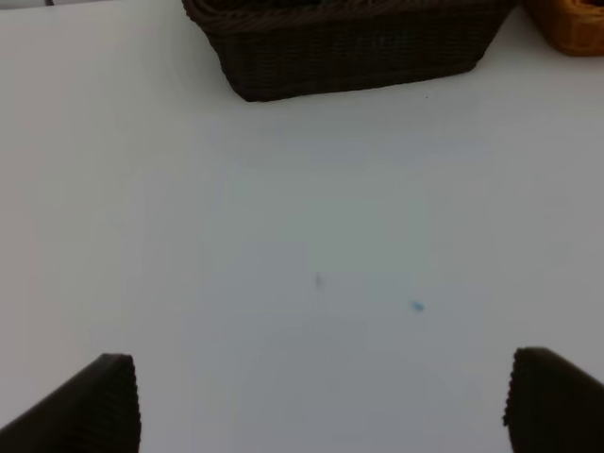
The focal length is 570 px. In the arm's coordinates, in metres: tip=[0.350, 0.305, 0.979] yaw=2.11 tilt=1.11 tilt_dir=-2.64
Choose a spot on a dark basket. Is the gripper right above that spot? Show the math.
Dark basket: at (349, 52)
Where the gripper would land: below the picture
Error right in the picture ≈ 0.052 m
Error up in the picture ≈ 0.392 m
Picture right, in the arm's axes = (cos(yaw), sin(yaw)) = (cos(2.11), sin(2.11)) = (-0.513, 0.858)
Picture up, in the arm's axes = (-sin(yaw), cos(yaw)) = (-0.858, -0.513)
Move = error right * picture right + error up * picture up = 0.052 * (-0.513, 0.858) + 0.392 * (-0.858, -0.513) = (-0.363, -0.156) m
Goal = tip + move = (0.350, 0.305) + (-0.363, -0.156) = (-0.013, 0.149) m
Distance to move = sqrt((-0.363)^2 + (-0.156)^2) = 0.395 m
Lined up (within 0.02 m)? 0.395 >= 0.02, so no
